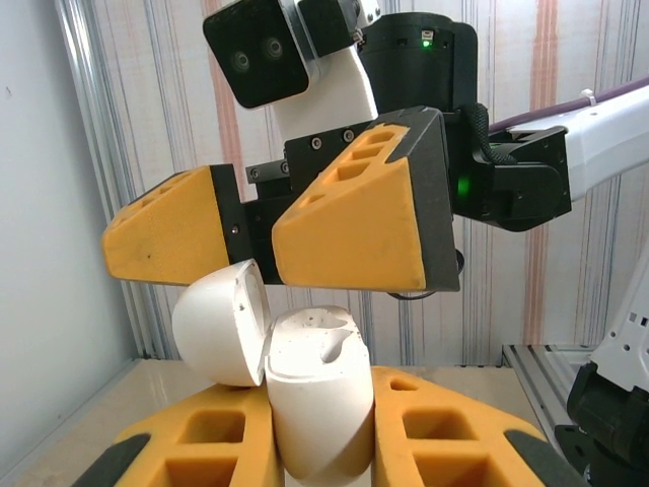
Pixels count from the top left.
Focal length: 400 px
Checking the spot at (622,146) against the lid at (223,325), the farther from the camera turns out to be the spot at (622,146).
In this image, the depth of the spot at (614,272) is roughly 66 centimetres.
Between the spot at (130,278) and the spot at (351,299), the one lying at greater depth is the spot at (351,299).
In this image, the depth of the spot at (500,89) is roughly 62 centimetres.
The scene depth at the spot at (69,43) is 69 centimetres.
